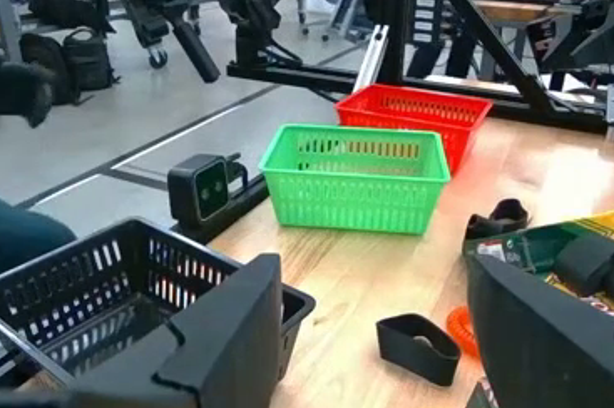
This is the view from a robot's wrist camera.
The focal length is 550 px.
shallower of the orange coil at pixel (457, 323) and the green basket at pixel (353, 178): orange coil
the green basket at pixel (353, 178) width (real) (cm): 14
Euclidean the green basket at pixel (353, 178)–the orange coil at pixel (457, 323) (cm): 14
